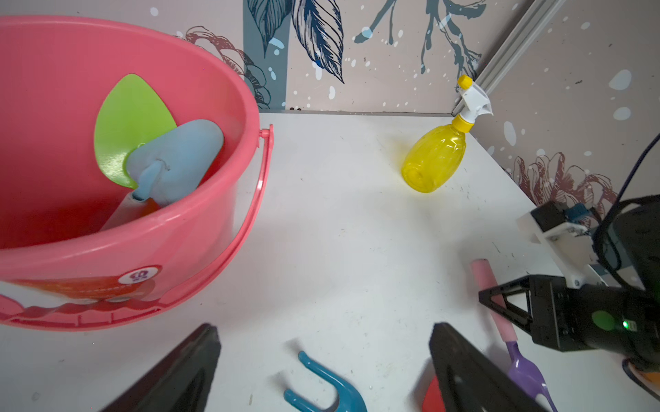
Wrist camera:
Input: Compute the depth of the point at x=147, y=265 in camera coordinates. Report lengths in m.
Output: 0.144 m
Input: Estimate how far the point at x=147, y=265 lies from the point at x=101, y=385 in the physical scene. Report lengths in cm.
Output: 14.9 cm
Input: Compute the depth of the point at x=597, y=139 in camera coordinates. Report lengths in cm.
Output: 50.2 cm
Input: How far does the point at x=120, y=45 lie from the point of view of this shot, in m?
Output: 0.203 m
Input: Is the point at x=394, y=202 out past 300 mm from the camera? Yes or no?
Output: Yes
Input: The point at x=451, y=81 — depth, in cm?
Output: 68.4 cm
